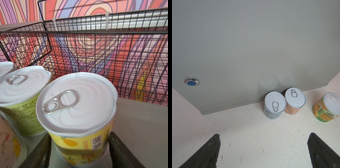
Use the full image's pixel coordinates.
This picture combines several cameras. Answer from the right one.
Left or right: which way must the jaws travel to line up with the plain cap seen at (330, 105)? Hmm, right.
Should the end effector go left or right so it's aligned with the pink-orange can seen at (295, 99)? Easy: right.
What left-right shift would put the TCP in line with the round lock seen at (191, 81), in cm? From here, 15.4 cm to the left.
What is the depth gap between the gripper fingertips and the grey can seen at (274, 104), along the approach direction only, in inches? 7.9 in.
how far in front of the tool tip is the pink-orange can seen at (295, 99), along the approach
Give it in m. 0.221 m.
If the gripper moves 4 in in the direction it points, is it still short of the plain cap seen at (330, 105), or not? yes
